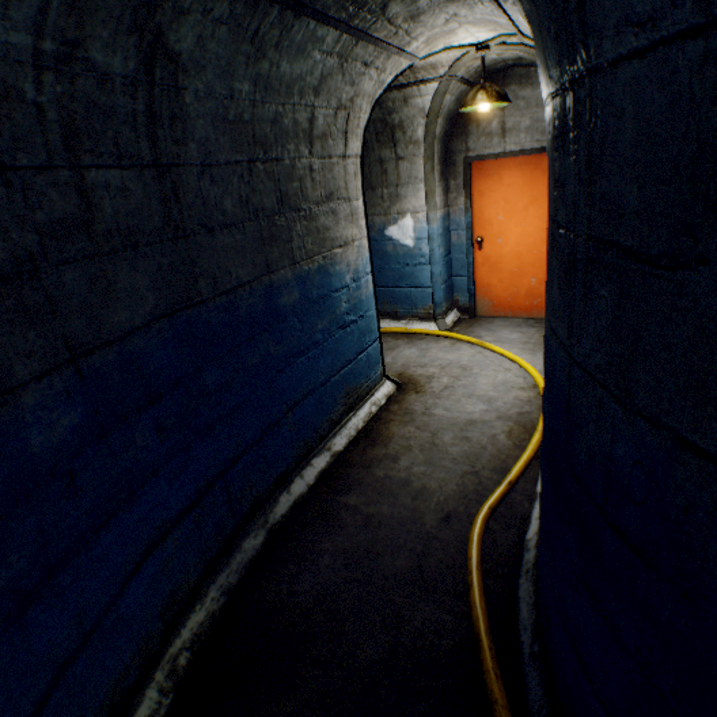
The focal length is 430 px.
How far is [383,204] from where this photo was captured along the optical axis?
18.4ft

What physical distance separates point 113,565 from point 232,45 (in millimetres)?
2421

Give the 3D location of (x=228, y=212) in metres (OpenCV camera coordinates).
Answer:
(-0.73, -0.83, 2.46)

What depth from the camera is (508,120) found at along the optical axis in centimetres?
504

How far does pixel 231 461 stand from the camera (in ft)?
8.64

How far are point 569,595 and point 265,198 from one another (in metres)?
2.53

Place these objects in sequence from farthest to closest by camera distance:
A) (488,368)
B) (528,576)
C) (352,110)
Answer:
(488,368) > (352,110) > (528,576)

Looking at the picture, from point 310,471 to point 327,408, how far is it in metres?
0.52

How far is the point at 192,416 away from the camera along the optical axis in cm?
233

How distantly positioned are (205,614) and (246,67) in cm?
287

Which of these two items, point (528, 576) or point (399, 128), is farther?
point (399, 128)

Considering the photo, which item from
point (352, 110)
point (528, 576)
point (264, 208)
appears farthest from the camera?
point (352, 110)

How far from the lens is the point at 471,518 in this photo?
9.21ft

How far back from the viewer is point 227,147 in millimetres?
2368

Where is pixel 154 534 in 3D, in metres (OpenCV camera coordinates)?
(-0.94, 0.81, 2.11)

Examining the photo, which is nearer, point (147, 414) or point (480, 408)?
point (147, 414)

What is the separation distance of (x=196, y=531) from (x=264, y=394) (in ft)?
2.84

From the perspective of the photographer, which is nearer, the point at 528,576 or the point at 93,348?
the point at 93,348

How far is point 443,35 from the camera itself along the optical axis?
324 centimetres

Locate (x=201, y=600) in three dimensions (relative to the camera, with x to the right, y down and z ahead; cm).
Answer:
(-82, 127, 240)

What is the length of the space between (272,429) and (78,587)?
139 cm

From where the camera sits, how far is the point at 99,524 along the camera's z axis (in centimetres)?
182

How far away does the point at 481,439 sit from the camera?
11.7 ft
